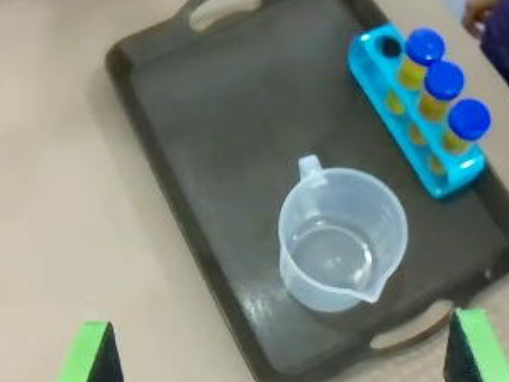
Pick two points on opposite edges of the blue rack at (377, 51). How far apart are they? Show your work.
True span ≈ 17.4 cm
Edge pixels: (363, 34), (464, 185)
Apparent span = √((464 − 363)² + (185 − 34)²) = 182 px
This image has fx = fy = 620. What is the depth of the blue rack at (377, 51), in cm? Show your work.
Distance = focal length × true span / apparent span = 620 × 17.4 / 182 = 59.3 cm
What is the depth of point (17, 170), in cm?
58.8
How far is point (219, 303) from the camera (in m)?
0.51
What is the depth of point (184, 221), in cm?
54.6
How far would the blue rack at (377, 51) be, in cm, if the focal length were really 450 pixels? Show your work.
Distance = focal length × true span / apparent span = 450 × 17.4 / 182 = 43.0 cm
